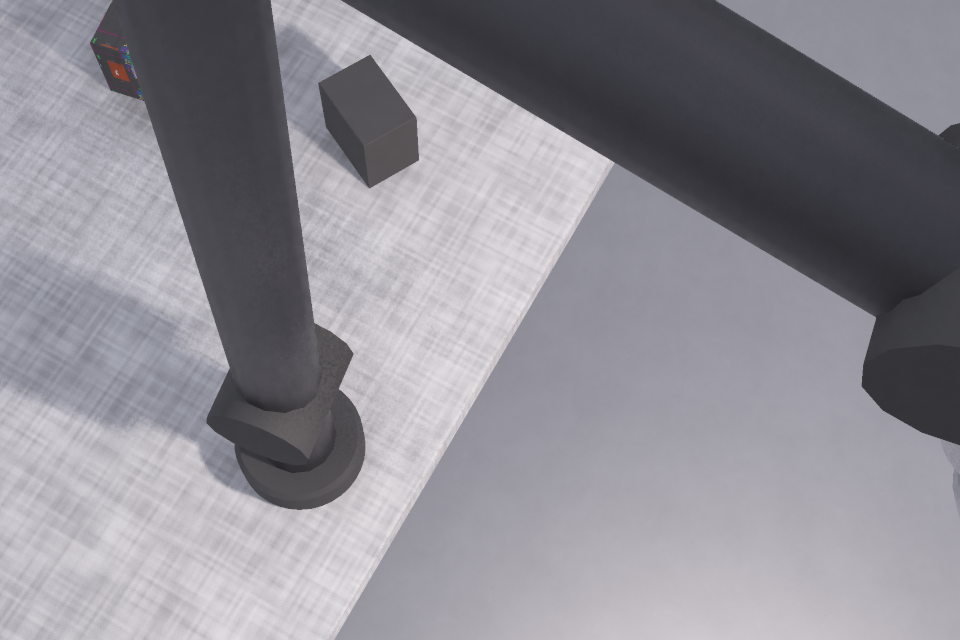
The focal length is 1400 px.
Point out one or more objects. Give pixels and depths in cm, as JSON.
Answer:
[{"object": "box", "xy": [369, 121], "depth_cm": 113.7}]

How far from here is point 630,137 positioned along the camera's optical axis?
1.371 ft

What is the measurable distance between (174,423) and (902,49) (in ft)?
4.54

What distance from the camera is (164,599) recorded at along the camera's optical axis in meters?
1.06

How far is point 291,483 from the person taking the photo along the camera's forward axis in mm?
1061

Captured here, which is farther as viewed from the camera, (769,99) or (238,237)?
(238,237)

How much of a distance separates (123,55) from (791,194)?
86.0 cm

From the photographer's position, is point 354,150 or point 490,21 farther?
point 354,150

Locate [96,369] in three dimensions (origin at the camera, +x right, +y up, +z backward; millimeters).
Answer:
(-310, -40, -1131)

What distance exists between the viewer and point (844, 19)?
82.45 inches

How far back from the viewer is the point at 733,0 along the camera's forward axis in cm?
210.5

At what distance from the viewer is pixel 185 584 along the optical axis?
1.07 metres

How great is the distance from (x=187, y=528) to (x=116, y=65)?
39.7cm

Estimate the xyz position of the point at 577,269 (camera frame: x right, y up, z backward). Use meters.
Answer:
(0.135, 0.070, -1.934)

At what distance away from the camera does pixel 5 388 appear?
3.688 ft

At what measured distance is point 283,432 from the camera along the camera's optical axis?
0.93 m

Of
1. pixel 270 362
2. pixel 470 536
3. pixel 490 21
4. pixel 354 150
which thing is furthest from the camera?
pixel 470 536

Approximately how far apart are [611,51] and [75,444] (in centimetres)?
80.8
